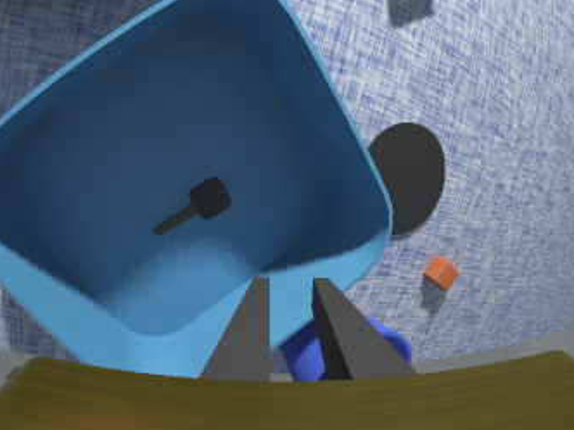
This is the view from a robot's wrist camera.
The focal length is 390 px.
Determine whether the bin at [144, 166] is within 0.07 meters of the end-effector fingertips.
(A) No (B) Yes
A
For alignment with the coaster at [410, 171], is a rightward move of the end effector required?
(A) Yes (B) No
A
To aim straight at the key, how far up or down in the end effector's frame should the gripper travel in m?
up: 0.017 meters
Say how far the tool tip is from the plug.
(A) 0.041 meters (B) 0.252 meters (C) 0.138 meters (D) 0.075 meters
B
